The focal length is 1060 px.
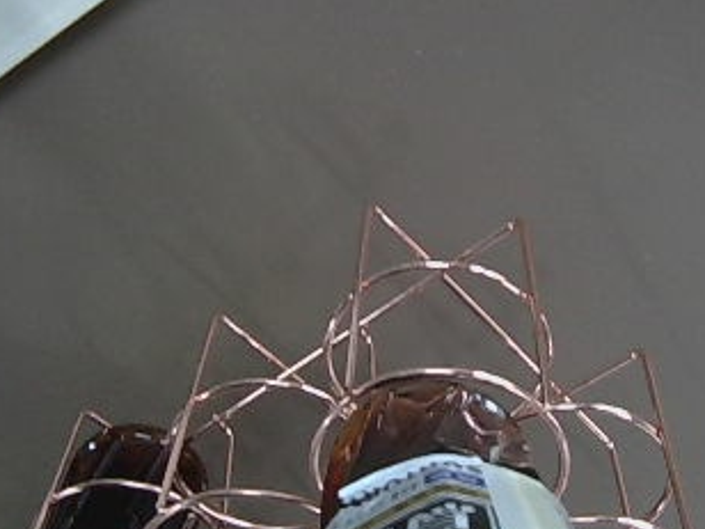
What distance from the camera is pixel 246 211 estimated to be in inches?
19.81

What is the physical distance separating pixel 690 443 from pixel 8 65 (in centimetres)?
37.9

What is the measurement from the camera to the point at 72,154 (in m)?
0.496

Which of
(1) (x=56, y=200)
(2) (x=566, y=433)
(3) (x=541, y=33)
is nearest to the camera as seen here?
(3) (x=541, y=33)

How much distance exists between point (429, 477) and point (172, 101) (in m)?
0.267

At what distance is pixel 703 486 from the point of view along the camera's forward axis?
0.551m

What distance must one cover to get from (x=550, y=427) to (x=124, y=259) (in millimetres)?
225

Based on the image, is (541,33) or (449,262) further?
(449,262)

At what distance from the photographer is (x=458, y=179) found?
1.616 ft

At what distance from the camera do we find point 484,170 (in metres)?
0.491

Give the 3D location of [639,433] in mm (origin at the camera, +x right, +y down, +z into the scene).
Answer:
(149, 88, 541)

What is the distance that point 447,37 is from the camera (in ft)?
1.536

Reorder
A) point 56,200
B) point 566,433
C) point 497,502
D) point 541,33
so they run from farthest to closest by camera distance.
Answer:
point 566,433, point 56,200, point 541,33, point 497,502

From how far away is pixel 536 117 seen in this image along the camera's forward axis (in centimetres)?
48.0

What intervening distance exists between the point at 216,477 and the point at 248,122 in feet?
0.631

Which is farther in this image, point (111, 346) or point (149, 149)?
point (111, 346)

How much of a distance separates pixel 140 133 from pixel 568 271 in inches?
8.34

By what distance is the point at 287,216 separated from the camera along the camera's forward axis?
50.3cm

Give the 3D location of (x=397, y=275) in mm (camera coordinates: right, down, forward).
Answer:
(22, 6, 513)

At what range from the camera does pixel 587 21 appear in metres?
0.463

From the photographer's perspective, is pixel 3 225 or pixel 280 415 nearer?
pixel 3 225

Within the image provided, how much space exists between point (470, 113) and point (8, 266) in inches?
9.16

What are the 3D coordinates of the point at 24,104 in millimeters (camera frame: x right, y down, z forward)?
(-148, -72, 488)
